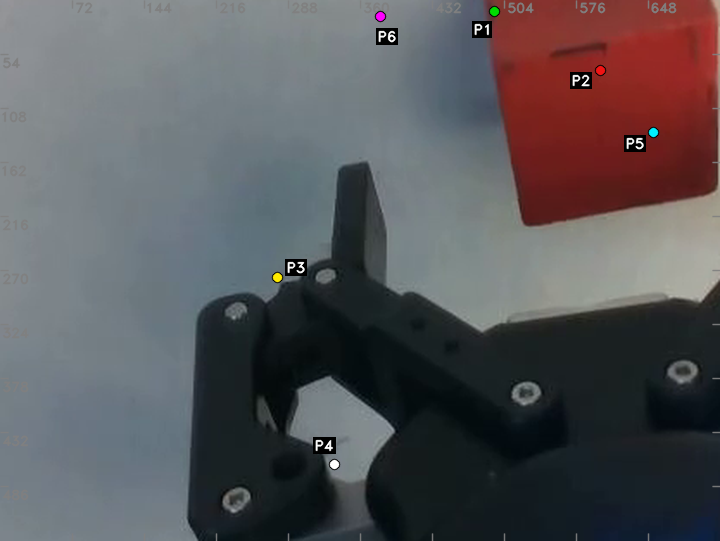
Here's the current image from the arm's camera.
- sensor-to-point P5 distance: 24.2cm
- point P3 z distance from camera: 34.6cm
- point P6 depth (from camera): 28.2cm
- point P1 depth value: 24.7cm
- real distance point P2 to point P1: 3.1cm
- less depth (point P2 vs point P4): Point P2
